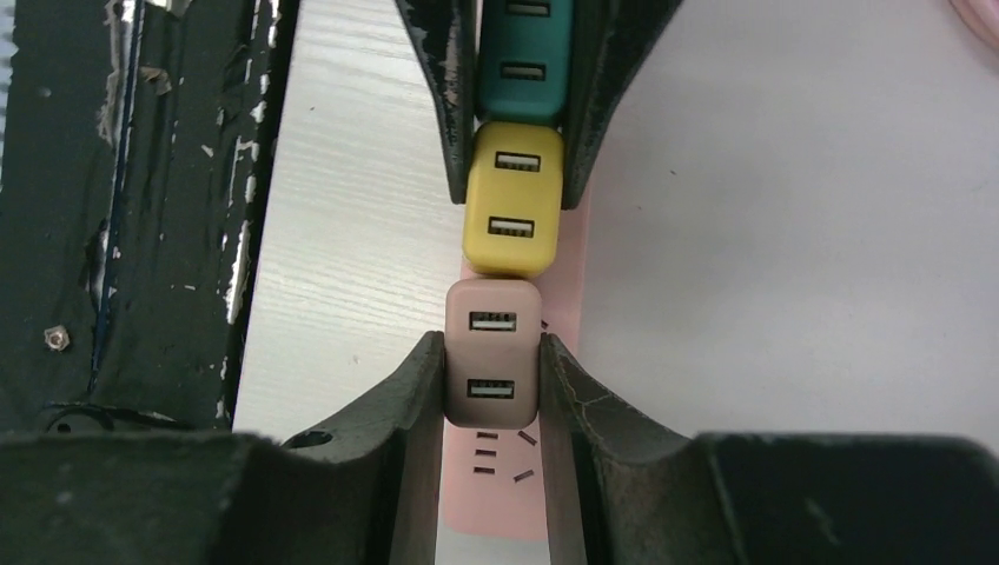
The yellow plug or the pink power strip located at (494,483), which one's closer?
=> the yellow plug
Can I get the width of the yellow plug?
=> 1.0 inches
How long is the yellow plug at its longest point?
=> 1.6 inches
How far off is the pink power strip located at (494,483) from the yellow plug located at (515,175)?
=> 4.5 inches
